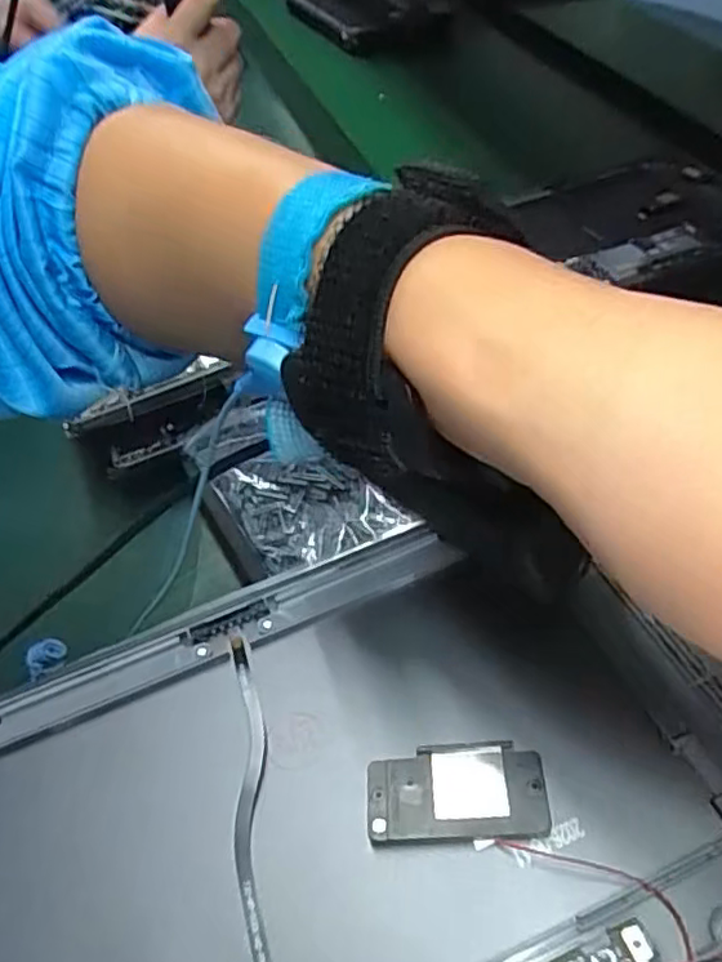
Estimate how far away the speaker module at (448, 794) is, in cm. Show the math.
Edges: (366, 796), (547, 789)
True span ≈ 4.1 cm
Span in pixels = √((547 - 366)² + (796 - 789)²) = 181 px
Focal length ≈ 740 px
Distance = focal length × true span / span in pixels = 740 × 4.1 / 181 = 16.8 cm
